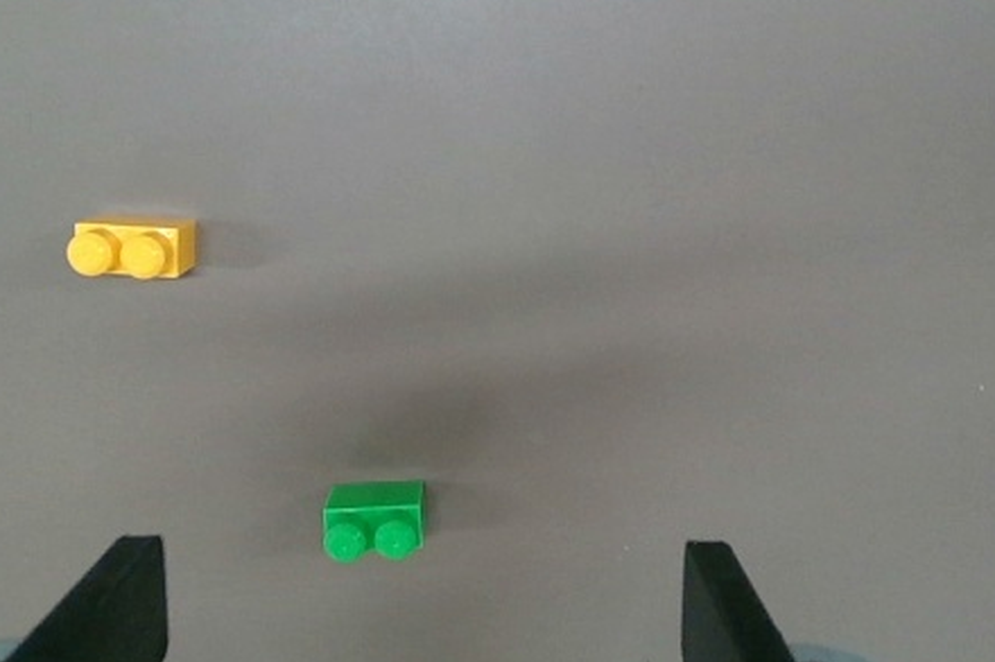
Find the depth of the yellow block near (143, 247). Roughly is fine. Answer: ~0.52 m
In this image, is the yellow block near (143, 247) narrower than 0.061 m? Yes or no? Answer: yes
What is the longest dimension of the yellow block near (143, 247)? Roughly is fine. Answer: ~0.07 m
